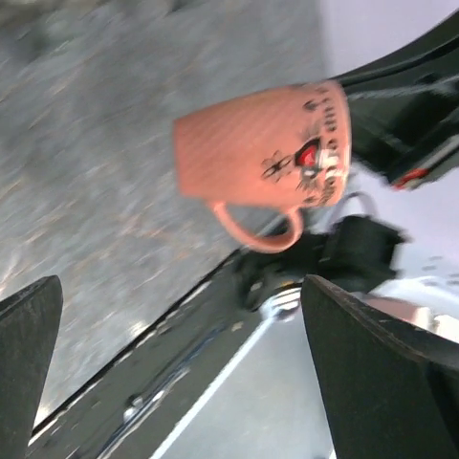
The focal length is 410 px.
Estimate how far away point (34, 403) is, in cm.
12.1
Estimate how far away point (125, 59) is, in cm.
35.3
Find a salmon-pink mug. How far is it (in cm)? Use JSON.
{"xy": [262, 145], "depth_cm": 20.6}
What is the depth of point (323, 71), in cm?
65.8
